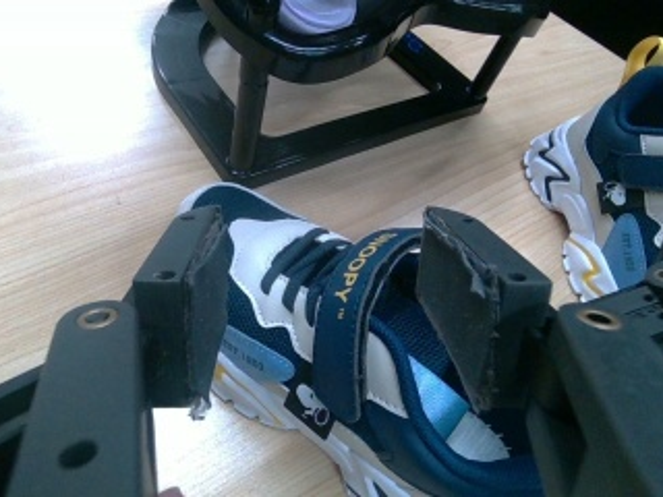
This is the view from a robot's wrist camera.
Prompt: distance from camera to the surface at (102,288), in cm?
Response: 22.9

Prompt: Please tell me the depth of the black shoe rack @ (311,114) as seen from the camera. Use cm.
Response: 36.0

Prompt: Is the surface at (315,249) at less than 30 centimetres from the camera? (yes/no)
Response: Yes

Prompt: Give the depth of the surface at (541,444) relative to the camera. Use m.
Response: 0.075

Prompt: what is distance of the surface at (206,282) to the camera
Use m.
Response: 0.087

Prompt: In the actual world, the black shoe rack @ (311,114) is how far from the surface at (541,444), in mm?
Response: 320

